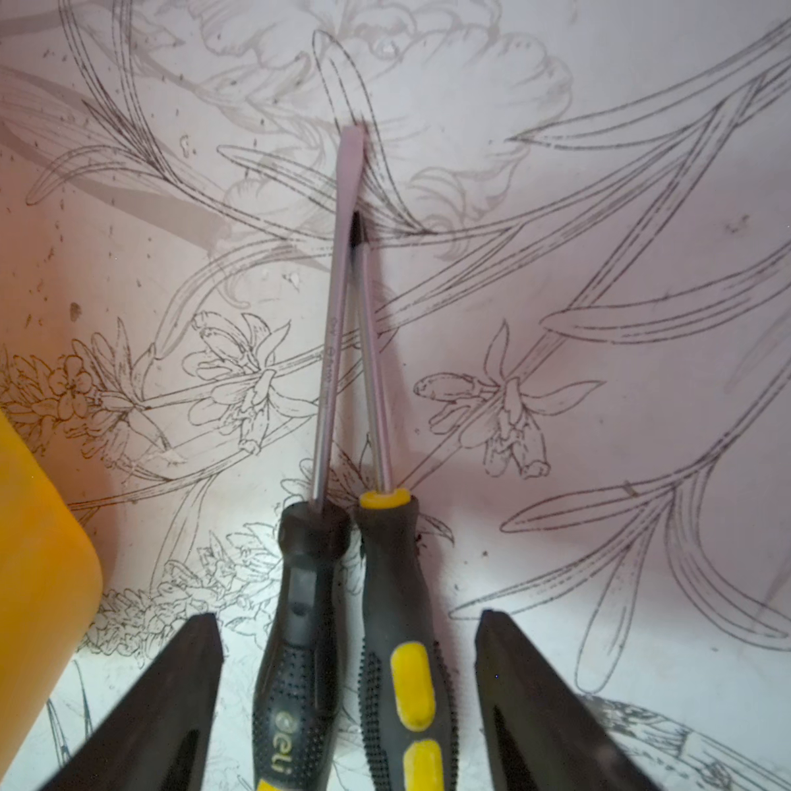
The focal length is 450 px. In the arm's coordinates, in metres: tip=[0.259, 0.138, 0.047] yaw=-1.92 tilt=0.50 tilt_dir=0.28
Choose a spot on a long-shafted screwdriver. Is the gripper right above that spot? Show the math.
Long-shafted screwdriver: at (407, 701)
Where the gripper would land: (377, 586)
Offset right in the picture ≈ 0.010 m
Offset up in the picture ≈ -0.025 m
Picture right, in the arm's axes = (cos(yaw), sin(yaw)) = (cos(-1.92), sin(-1.92)) = (-0.342, -0.940)
Picture up, in the arm's axes = (-sin(yaw), cos(yaw)) = (0.940, -0.342)
Move = offset right × picture right + offset up × picture up = 0.010 × (-0.342, -0.940) + (-0.025) × (0.940, -0.342) = (-0.027, -0.001) m
Target = tip + move = (0.259, 0.138) + (-0.027, -0.001) = (0.232, 0.137) m
Distance to move = √((-0.027)² + (-0.001)²) = 0.027 m
Lined up (within 0.02 m)? 0.027 ≥ 0.02, so no
